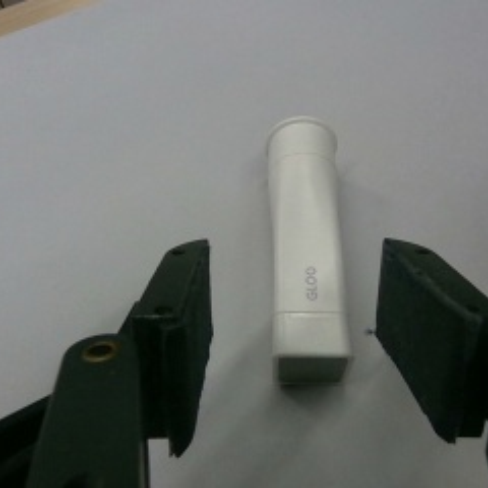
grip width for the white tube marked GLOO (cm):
2
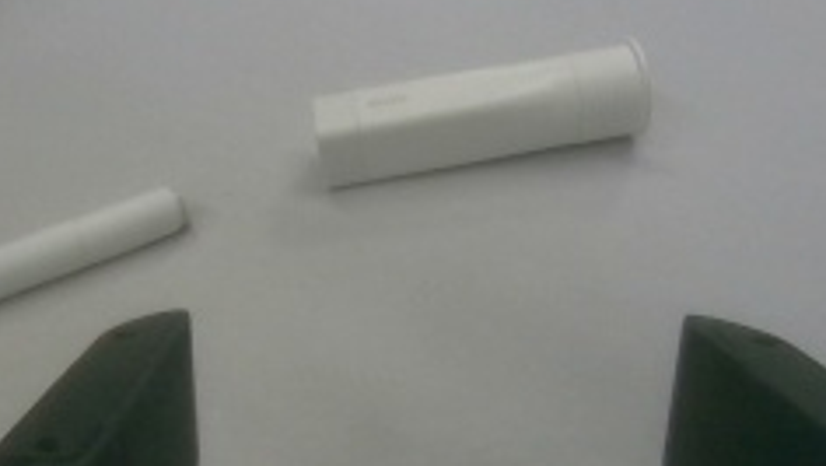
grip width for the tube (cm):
2
